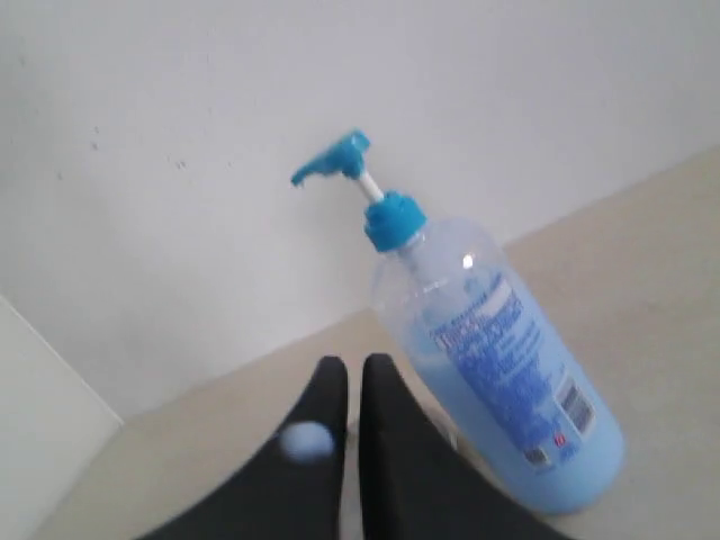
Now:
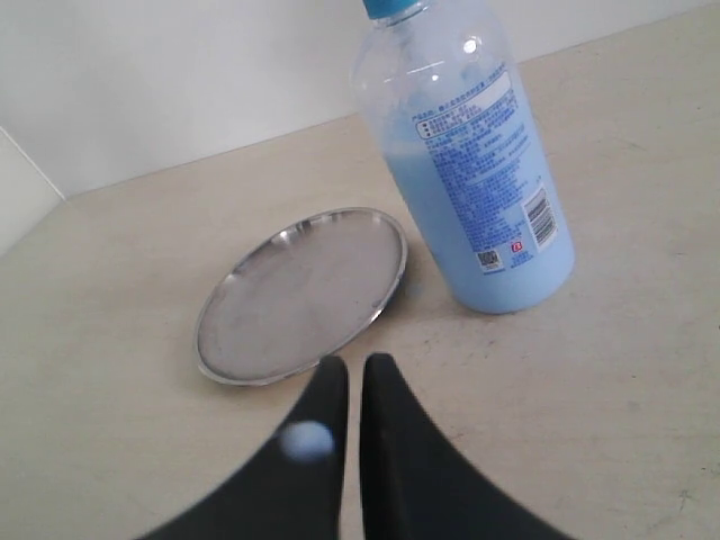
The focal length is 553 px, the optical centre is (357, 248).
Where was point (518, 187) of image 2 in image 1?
[544, 381]
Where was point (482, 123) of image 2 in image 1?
[493, 328]
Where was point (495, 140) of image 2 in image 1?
[510, 341]
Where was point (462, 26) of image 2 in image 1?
[457, 247]
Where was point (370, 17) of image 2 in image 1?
[379, 252]
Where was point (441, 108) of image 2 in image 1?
[453, 322]
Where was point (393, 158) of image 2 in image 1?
[421, 369]
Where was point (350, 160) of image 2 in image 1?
[387, 350]
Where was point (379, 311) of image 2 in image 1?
hidden
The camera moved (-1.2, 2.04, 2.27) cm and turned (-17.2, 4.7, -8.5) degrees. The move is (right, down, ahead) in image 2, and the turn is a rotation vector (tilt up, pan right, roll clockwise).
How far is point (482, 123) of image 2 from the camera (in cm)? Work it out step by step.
Match in image 1: (493, 328)
Lens distortion: small
Corrected for the turn = (493, 328) rotated by (17.2, -4.7, 8.5) degrees = (445, 177)
Shift in y = 177 - 123 = 54 px
Pixels from centre = 177 - 248 = -71 px
Depth = (focal length * move down - pixels from centre * move ahead) / shift = (553 * 2.04 - (-71) * 2.27) / 54 = (1128.12 - (-161.17)) / 54 = 1289.29 / 54 = 23.9 cm
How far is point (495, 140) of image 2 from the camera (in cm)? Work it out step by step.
Match in image 1: (510, 341)
Lens distortion: small
Corrected for the turn = (510, 341) rotated by (17.2, -4.7, 8.5) degrees = (458, 192)
Shift in y = 192 - 140 = 52 px
Pixels from centre = 192 - 248 = -56 px
Depth = (focal length * move down - pixels from centre * move ahead) / shift = (553 * 2.04 - (-56) * 2.27) / 52 = (1128.12 - (-127.12)) / 52 = 1255.24 / 52 = 24.1 cm
